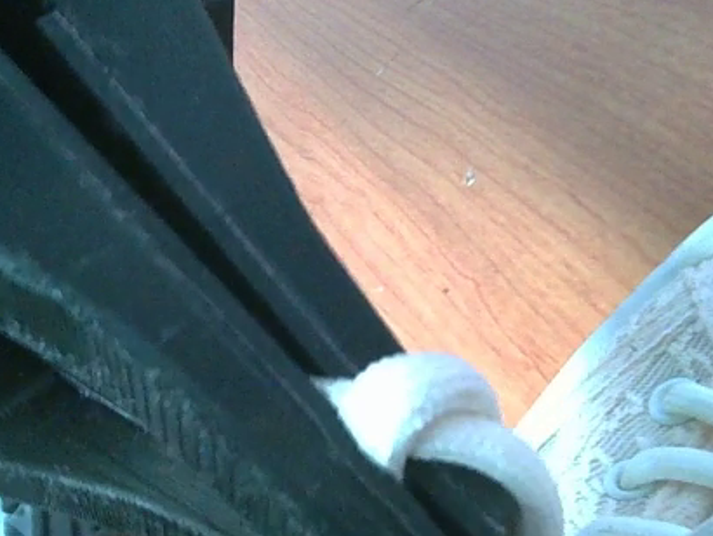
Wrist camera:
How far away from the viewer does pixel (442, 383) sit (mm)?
58 millimeters from the camera.
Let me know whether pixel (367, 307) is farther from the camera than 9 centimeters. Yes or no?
No
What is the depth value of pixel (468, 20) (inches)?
Its depth is about 11.2 inches.
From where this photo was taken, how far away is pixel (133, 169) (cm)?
The camera is 6.2 centimeters from pixel (133, 169).
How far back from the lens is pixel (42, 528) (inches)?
About 13.9 inches from the camera.
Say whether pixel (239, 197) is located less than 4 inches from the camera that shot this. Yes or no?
Yes
